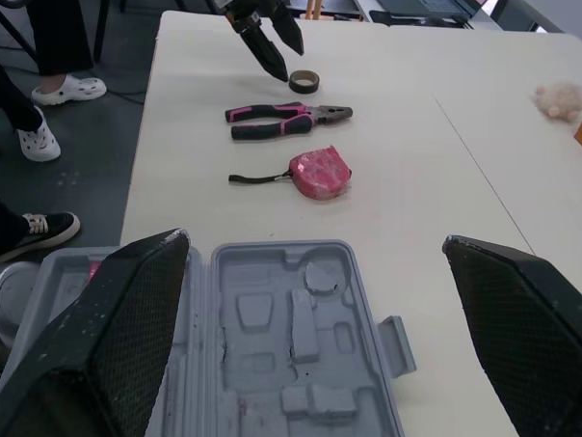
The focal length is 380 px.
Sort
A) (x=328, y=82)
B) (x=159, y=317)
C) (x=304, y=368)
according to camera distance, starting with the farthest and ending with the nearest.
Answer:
(x=328, y=82), (x=304, y=368), (x=159, y=317)

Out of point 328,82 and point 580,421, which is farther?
point 328,82

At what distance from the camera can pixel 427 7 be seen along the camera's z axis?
877 mm

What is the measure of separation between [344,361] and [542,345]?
0.221 meters

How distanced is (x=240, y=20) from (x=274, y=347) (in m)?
0.358

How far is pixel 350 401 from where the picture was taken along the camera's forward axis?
24.9 centimetres

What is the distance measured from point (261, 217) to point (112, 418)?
29.9cm

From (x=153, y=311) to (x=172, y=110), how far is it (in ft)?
1.375

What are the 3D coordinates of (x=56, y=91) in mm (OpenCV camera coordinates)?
(-927, -503, 1471)

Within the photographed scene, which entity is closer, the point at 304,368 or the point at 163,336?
the point at 163,336

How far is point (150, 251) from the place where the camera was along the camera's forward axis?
0.256ft

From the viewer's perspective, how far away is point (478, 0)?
86.8 cm

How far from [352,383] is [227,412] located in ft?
0.282

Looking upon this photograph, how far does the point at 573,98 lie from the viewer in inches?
19.19

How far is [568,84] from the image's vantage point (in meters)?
0.501

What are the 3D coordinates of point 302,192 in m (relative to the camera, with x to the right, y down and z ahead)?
(0.011, -0.026, 0.382)

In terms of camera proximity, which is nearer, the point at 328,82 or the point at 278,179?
the point at 278,179

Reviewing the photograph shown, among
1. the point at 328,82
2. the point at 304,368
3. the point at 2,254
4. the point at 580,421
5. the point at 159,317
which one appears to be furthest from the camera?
the point at 2,254

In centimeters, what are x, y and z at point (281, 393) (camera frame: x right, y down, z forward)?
(-0.6, 11.7, 25.2)

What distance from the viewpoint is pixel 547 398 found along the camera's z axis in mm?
64

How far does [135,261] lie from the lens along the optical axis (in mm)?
72

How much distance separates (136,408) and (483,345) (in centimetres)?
7.4

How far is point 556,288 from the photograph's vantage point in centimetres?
6.7
